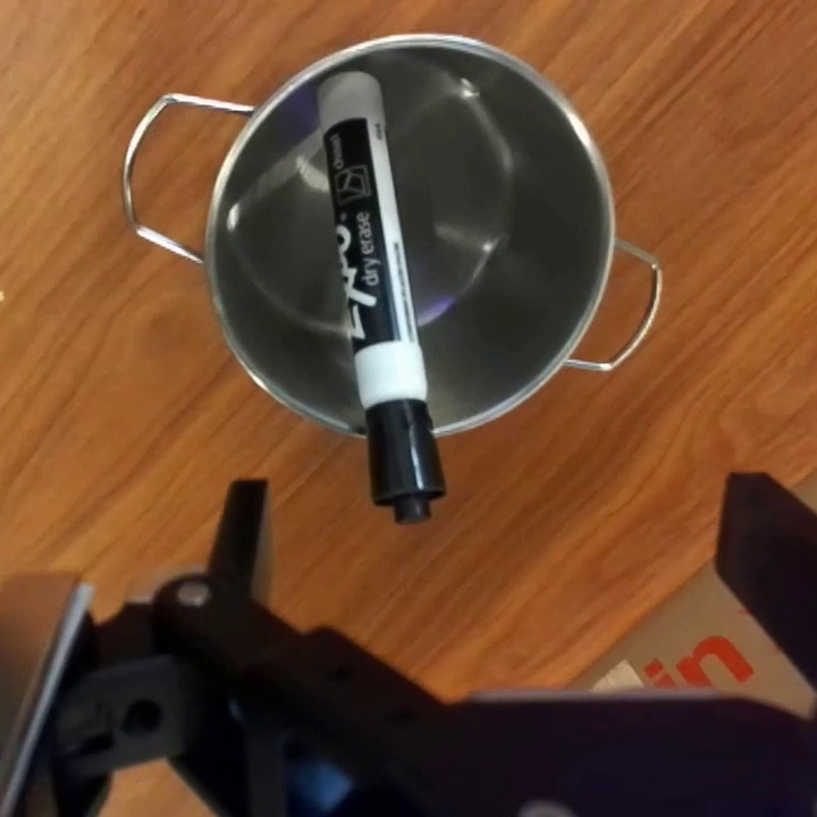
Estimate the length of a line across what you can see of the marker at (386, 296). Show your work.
Actual size ≈ 1.5 cm
Edge pixels: (346, 302), (411, 293)
Apparent size = sqrt((411 - 346)^2 + (302 - 293)^2) = 66 px
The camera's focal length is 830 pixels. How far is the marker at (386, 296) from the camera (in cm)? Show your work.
Depth = focal length * actual size / apparent size = 830 * 1.5 / 66 = 18.9 cm
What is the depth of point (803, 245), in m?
0.281
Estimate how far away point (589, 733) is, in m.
0.089
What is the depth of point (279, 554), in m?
0.302
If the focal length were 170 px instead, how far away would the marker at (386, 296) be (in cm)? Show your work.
Depth = focal length * actual size / apparent size = 170 * 1.5 / 66 = 3.9 cm
